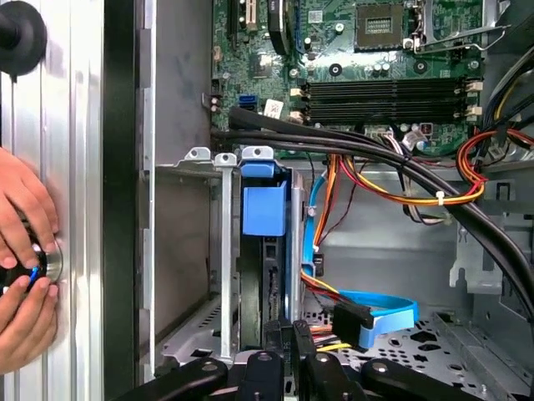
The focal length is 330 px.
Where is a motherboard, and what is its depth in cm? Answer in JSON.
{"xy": [370, 67], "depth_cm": 30.0}
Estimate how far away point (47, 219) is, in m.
0.37
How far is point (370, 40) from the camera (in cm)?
29.8
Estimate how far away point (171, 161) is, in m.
0.25
